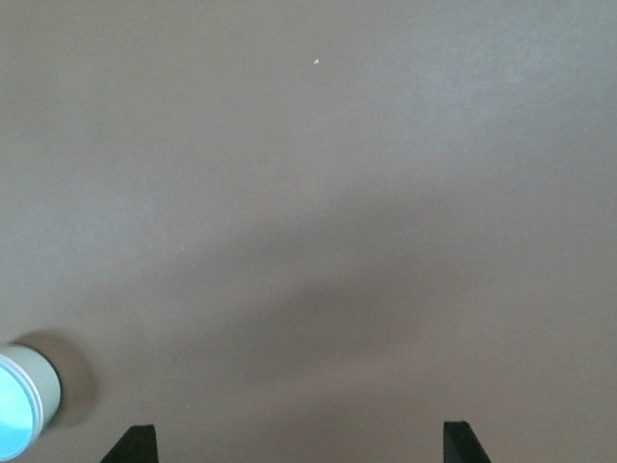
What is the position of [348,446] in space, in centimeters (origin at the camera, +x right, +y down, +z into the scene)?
(4.2, 22.9, 50.6)

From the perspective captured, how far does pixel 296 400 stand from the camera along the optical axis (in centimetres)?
50.9

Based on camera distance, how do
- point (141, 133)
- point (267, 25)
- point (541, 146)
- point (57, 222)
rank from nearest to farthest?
point (541, 146), point (267, 25), point (141, 133), point (57, 222)

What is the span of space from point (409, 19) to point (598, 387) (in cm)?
38.2

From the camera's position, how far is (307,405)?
50.7 centimetres

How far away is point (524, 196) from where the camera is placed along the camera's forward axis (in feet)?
1.395

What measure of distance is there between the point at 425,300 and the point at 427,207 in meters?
0.090

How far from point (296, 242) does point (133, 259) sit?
179 mm

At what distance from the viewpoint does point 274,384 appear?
51.1 cm

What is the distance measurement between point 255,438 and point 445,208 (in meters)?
0.322

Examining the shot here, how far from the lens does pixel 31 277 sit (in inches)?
21.65

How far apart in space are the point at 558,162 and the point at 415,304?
181mm

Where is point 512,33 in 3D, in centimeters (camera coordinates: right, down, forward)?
(17.2, -16.7, 40.6)

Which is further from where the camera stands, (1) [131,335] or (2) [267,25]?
(1) [131,335]

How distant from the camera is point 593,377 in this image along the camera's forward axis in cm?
44.0

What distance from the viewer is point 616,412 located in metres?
0.440

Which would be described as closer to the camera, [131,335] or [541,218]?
[541,218]

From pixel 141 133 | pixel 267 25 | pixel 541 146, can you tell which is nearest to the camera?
pixel 541 146

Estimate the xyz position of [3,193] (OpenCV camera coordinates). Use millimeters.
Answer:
(-329, -40, 539)

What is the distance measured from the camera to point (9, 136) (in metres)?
0.525

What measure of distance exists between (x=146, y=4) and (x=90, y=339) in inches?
13.98

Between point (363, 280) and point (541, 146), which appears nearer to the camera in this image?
point (541, 146)

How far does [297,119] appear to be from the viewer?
1.501 ft
